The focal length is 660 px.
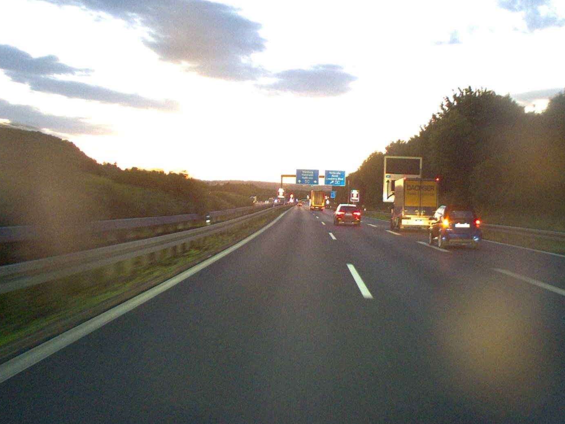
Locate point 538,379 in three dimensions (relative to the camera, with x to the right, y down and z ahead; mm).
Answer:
(2280, 1420, 5740)

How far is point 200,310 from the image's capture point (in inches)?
381

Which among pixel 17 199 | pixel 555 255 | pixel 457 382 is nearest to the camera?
pixel 457 382

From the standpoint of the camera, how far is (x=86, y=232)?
438 inches

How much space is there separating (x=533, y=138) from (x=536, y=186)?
875cm

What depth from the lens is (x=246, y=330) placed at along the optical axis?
8.13 meters

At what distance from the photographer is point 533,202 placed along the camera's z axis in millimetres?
38799

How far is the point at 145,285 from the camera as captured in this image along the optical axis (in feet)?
41.3

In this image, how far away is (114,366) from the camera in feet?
21.0

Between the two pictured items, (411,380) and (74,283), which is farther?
(74,283)

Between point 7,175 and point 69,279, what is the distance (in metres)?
2.35

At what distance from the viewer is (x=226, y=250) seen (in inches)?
891

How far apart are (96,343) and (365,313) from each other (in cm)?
388

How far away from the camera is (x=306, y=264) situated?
17099 mm

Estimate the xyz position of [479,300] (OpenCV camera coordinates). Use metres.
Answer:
(3.27, 1.41, 10.73)

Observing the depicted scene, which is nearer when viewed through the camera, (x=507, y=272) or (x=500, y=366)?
(x=500, y=366)

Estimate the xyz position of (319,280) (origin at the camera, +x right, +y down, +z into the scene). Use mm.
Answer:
(762, 1344, 13447)

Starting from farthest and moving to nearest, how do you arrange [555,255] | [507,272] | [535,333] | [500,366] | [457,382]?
[555,255] → [507,272] → [535,333] → [500,366] → [457,382]

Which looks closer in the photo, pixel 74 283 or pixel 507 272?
pixel 74 283

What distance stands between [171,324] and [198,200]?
1370cm

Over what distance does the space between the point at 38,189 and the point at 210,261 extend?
748 centimetres

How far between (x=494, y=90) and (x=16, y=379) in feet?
236

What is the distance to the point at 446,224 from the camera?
23.1 meters
